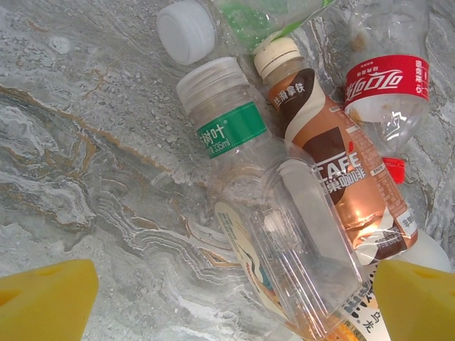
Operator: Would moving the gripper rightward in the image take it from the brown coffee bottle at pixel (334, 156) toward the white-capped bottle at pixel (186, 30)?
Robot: no
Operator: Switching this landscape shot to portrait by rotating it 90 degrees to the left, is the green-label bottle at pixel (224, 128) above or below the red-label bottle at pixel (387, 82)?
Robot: below
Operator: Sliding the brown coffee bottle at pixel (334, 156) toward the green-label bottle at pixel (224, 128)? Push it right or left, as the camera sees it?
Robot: left
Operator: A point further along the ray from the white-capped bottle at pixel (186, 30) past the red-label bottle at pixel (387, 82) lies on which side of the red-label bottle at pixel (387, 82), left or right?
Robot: right
